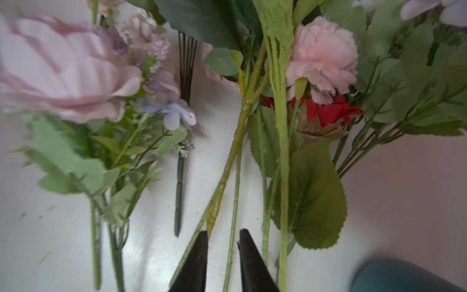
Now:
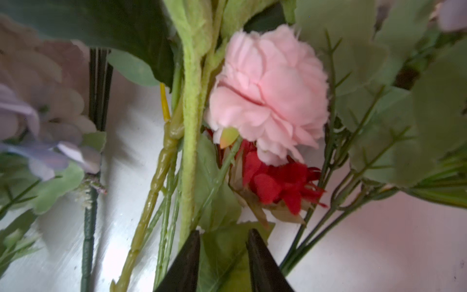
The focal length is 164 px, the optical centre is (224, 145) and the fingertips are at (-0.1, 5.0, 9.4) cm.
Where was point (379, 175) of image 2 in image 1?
[384, 117]
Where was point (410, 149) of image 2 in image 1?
[402, 95]
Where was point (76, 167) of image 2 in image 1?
[181, 128]
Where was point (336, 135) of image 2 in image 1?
[353, 98]
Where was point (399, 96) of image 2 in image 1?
[392, 64]
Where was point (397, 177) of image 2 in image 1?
[396, 115]
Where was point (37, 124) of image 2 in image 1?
[176, 96]
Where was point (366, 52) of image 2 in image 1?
[364, 38]
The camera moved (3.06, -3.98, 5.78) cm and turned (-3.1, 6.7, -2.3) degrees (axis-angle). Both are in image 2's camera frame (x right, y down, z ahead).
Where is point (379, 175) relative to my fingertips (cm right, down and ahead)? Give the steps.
Same point in image 1: (384, 117)
Lens distortion: small, but non-square pixels can throw off triangulation
Depth by eye ≈ 9.2 cm
Right of the camera = (x - centre x) · depth / focal length = (379 - 224) · 9.2 / 164 = 8.7 cm
Down from the camera = (y - centre y) · depth / focal length = (175 - 145) · 9.2 / 164 = 1.7 cm
From the fingertips = (right, down, depth) - fingertips = (8.7, 1.7, 9.2) - (-0.1, 5.0, 9.4) = (8.8, -3.3, -0.2) cm
Would the fingertips close on that exact spot? no
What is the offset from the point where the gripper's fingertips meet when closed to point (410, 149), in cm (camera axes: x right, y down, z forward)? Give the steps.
Same point in image 1: (402, 95)
Lens distortion: small, but non-square pixels can throw off triangulation
Depth by eye ≈ 8.2 cm
Right of the camera = (x - centre x) · depth / focal length = (410 - 224) · 8.2 / 164 = 9.3 cm
Down from the camera = (y - centre y) · depth / focal length = (149 - 145) · 8.2 / 164 = 0.2 cm
From the fingertips = (right, down, depth) - fingertips = (9.3, 0.2, 8.2) - (-0.1, 5.0, 9.4) = (9.4, -4.8, -1.2) cm
Would the fingertips close on that exact spot? no
